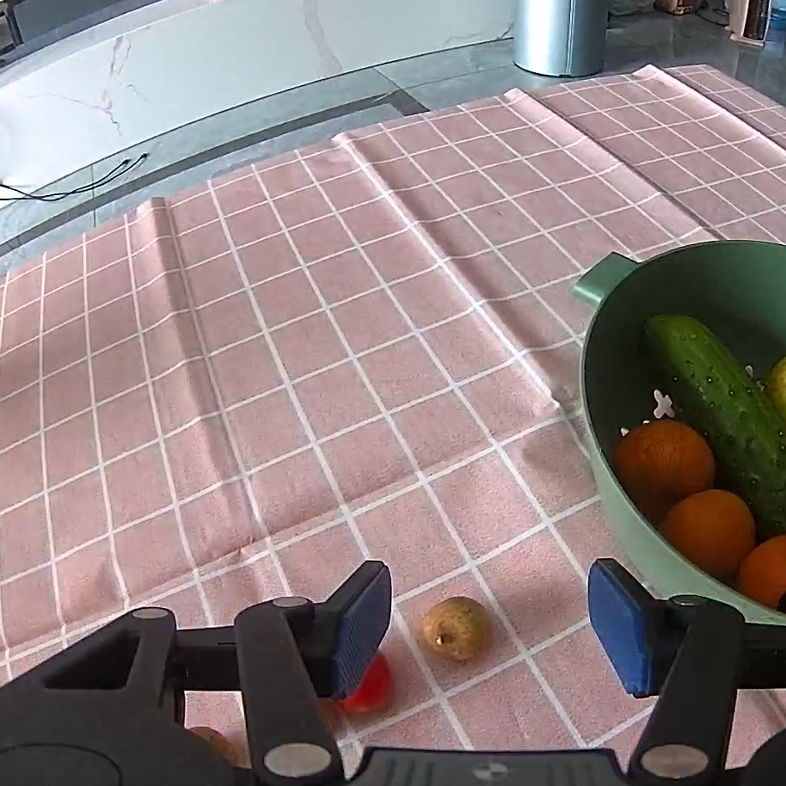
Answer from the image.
> Turning the camera which way, right or left, would succeed in moving the green colander bowl at (778, 277) toward the centre of the frame?
right
> If this photo were printed as a transparency, would the green colander bowl at (778, 277) appear on the right or left when viewed face-down?
left
